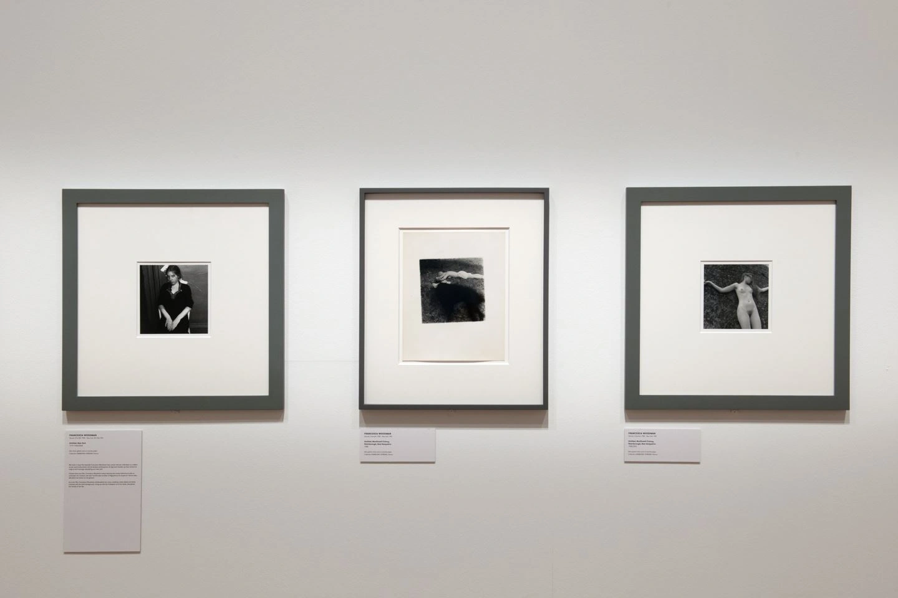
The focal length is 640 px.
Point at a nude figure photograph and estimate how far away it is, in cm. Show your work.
Pixel: (736, 296)
Edges: (724, 329), (747, 263)
Size in the image = sqrt((747 - 724)^2 + (329 - 263)^2) = 70 px
Physical size ≈ 13.6 cm
Depth = focal length * physical size / size in the image = 640 * 13.6 / 70 = 124.3 cm
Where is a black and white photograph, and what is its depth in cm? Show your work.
Pixel: (174, 299)
Edges: (173, 263), (174, 334)
Size in the image = sqrt((174 - 173)^2 + (334 - 263)^2) = 71 px
Physical size ≈ 13.7 cm
Depth = focal length * physical size / size in the image = 640 * 13.7 / 71 = 123.5 cm
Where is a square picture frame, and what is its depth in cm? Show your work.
Pixel: (737, 352)
Edges: (624, 347), (850, 250)
Size in the image = sqrt((850 - 624)^2 + (347 - 250)^2) = 246 px
Physical size ≈ 48.3 cm
Depth = focal length * physical size / size in the image = 640 * 48.3 / 246 = 125.7 cm
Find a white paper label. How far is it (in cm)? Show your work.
Pixel: (102, 491)
Edges: (99, 551), (105, 430)
Size in the image = sqrt((105 - 99)^2 + (551 - 430)^2) = 121 px
Physical size ≈ 24.1 cm
Depth = focal length * physical size / size in the image = 640 * 24.1 / 121 = 127.5 cm
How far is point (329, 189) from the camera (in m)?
1.280
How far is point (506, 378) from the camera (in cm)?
126.7
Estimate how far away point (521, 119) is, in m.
1.275
